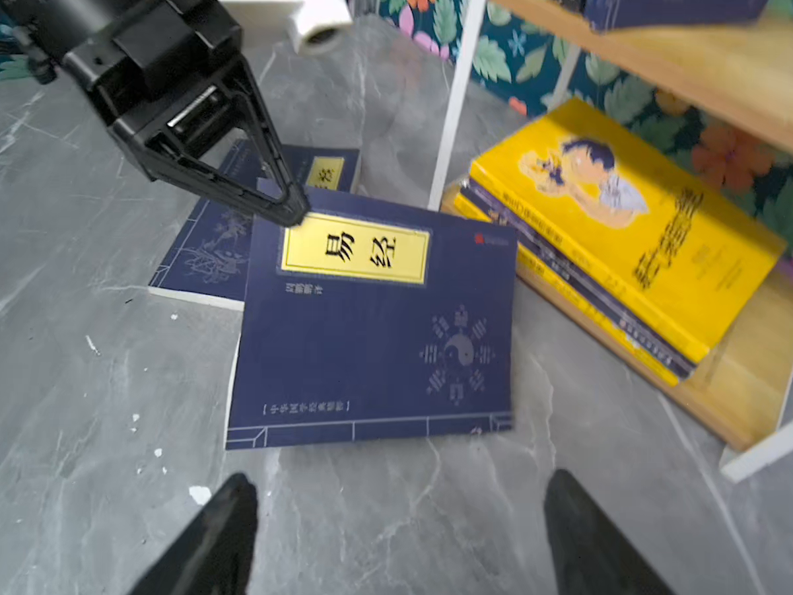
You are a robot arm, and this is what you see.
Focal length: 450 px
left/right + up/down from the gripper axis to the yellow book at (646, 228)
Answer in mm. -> Right by 198 mm, then down by 62 mm.
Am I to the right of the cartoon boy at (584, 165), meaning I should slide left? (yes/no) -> No.
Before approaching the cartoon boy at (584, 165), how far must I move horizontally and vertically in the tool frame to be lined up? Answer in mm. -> Right by 168 mm, then down by 34 mm.
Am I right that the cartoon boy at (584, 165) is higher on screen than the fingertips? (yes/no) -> Yes.
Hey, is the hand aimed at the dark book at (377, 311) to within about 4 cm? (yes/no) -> No.
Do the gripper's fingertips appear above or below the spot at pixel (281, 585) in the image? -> Above.
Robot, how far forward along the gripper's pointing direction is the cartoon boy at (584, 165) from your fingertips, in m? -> 0.308 m.
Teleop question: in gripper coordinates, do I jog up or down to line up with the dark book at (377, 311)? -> Down.
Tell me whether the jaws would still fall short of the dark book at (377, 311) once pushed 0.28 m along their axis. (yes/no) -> No.
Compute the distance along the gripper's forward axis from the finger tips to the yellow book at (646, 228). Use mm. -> 250 mm.
